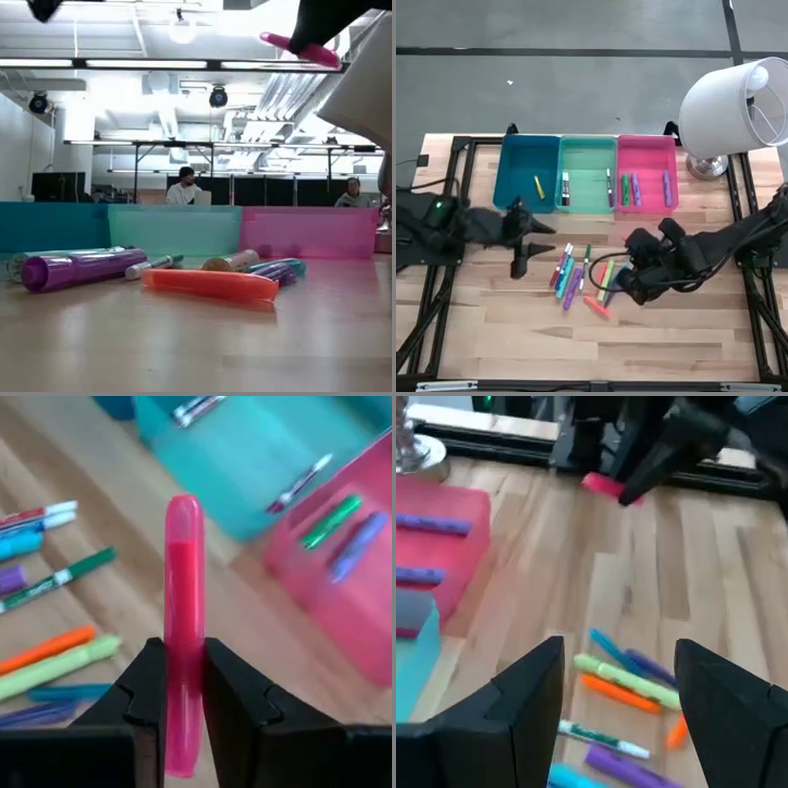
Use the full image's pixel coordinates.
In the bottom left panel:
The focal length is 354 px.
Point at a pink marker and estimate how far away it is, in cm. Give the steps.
Position in the image: (183, 592)
Opposite edges: (164, 636), (203, 636)
Apparent size = 203 - 164 = 39 px
True size ~ 1.1 cm
Distance = focal length * true size / apparent size = 354 * 1.1 / 39 = 10.0 cm
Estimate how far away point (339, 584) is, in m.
0.34
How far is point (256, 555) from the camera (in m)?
0.35
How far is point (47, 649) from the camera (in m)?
0.28
